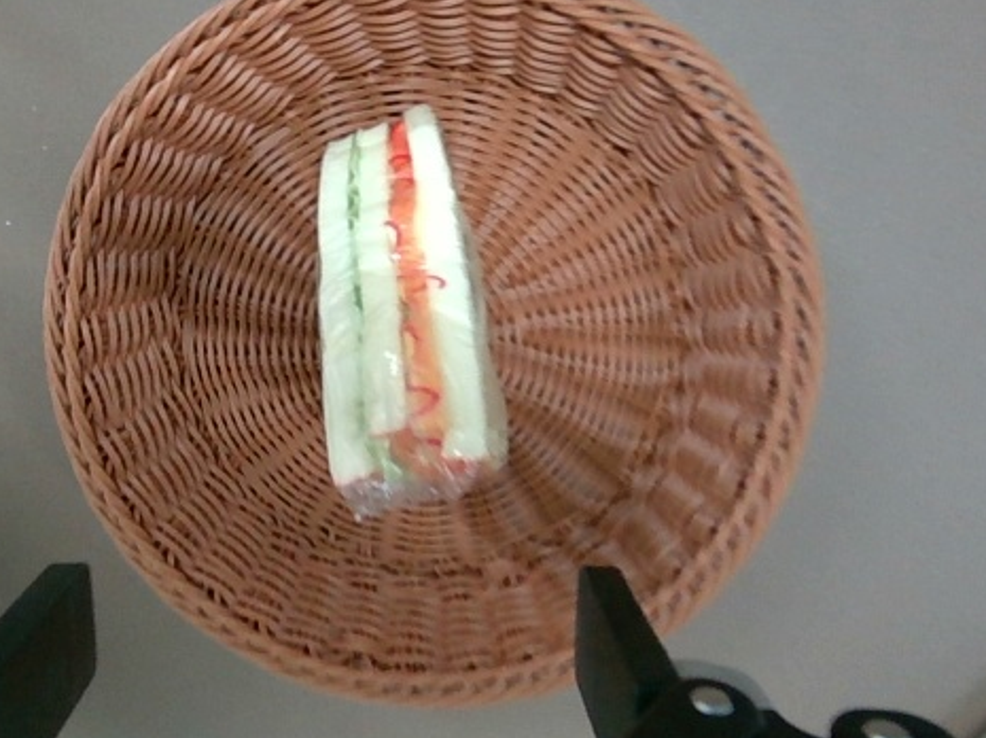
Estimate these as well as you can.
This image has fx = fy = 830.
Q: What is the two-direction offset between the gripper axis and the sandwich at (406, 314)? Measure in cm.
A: Go 1.4 cm to the right and 3.6 cm up.
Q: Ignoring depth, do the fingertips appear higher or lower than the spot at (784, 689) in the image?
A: The fingertips are higher in the image.
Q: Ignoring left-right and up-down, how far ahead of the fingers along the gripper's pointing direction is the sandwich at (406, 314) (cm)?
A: I'd say 10.0 cm.
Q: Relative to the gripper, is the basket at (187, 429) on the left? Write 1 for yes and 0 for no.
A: 1
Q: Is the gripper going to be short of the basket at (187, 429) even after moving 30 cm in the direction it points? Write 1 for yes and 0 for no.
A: 0
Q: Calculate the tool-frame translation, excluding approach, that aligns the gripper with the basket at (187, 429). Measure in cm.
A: Aligning the claw with the basket at (187, 429) in gripper coordinates takes 8.1 cm to the left and 3.1 cm down.
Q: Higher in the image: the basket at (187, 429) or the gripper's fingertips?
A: The basket at (187, 429) is higher in the image.
